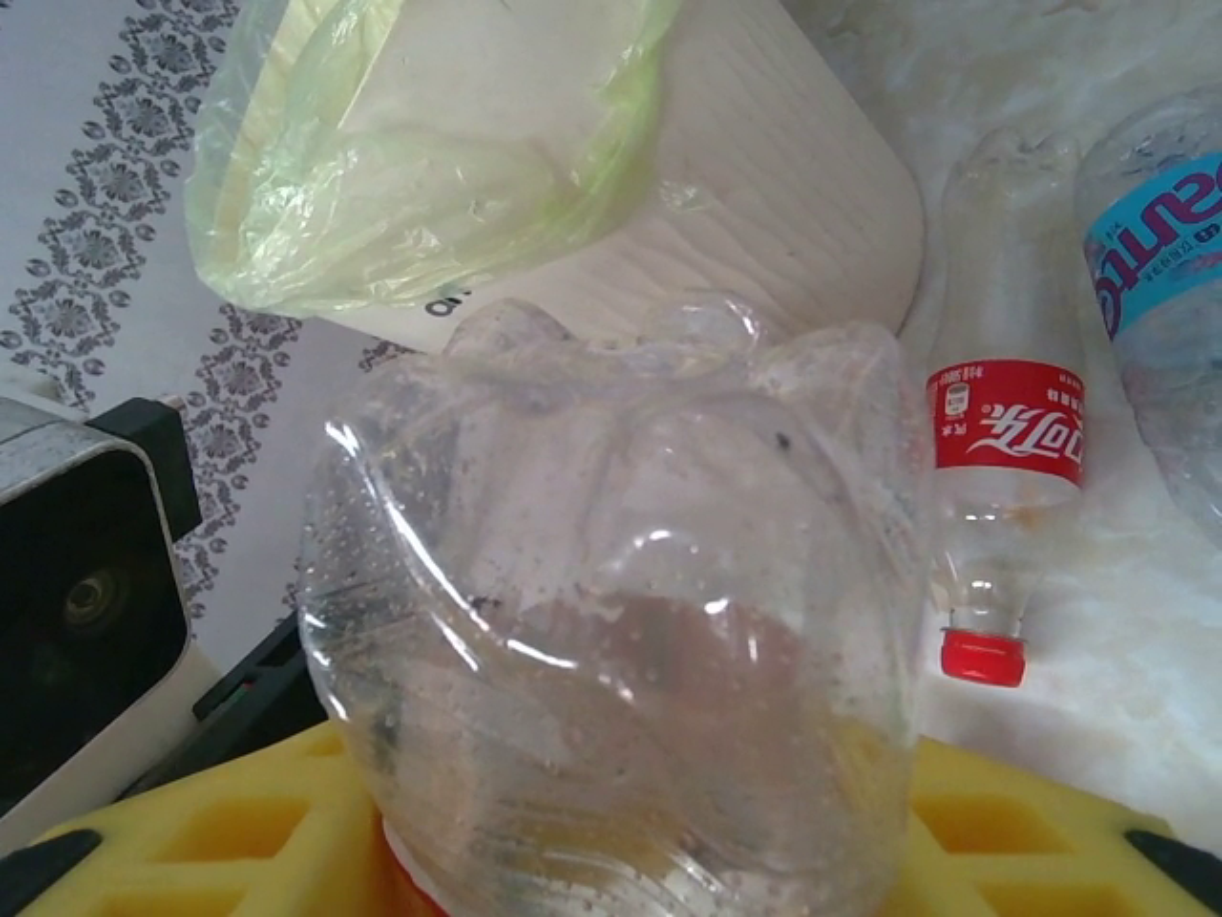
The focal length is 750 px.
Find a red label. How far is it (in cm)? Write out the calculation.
Pixel: (1003, 411)
Edge pixels: (1002, 465), (1010, 362)
Size in pixels = √((1010 − 1002)² + (465 − 362)²) = 103 px
Actual size ≈ 4.3 cm
Depth = focal length × actual size ÷ size in pixels = 750 × 4.3 ÷ 103 = 31.3 cm
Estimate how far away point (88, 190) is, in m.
0.594
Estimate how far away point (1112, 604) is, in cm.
29.8
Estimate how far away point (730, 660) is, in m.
0.061
